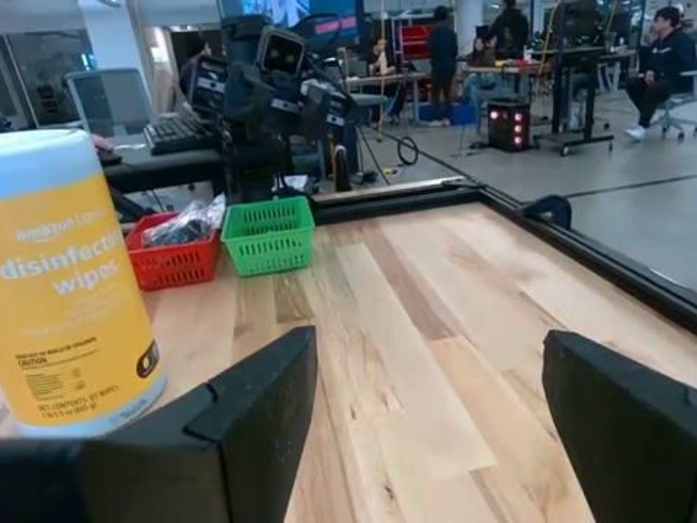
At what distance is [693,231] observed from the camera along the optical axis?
269.3 centimetres

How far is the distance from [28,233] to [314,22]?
0.902 m

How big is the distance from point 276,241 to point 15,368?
0.303m

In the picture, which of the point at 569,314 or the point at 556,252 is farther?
the point at 556,252

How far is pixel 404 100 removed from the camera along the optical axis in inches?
203.86

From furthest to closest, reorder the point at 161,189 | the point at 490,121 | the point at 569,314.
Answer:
the point at 490,121
the point at 161,189
the point at 569,314

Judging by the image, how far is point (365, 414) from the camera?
355 millimetres

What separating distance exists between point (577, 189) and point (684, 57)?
178.3 centimetres

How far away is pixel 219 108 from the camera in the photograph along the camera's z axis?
1.742 feet

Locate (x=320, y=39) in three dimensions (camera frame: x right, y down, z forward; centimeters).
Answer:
(-6.1, -49.0, 104.8)

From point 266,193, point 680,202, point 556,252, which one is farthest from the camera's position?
point 680,202

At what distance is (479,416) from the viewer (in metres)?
0.339

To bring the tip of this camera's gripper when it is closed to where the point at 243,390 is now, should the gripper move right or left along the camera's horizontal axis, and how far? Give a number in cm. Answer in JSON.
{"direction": "left", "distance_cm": 3.5}

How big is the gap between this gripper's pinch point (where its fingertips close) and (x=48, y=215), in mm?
295

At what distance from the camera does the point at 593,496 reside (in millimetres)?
81

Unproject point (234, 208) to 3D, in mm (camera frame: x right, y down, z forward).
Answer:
(-165, -78, 706)

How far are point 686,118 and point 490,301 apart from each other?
6140 millimetres

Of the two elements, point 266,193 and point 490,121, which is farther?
point 490,121

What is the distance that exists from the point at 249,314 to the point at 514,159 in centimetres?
467.8

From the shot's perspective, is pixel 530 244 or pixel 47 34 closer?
pixel 530 244

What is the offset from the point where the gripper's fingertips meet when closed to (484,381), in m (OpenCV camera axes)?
(0.091, 0.078, 0.266)

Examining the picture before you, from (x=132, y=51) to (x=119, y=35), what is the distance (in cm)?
15.3

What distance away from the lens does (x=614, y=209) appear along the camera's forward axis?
123.49 inches

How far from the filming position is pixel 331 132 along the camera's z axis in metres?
0.590

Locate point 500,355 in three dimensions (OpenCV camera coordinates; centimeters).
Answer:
(13.3, 8.2, 40.4)

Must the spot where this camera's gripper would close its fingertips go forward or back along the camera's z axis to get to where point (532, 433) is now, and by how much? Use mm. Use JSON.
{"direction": "forward", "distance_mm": 210}

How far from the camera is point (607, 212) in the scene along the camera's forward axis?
122.85 inches
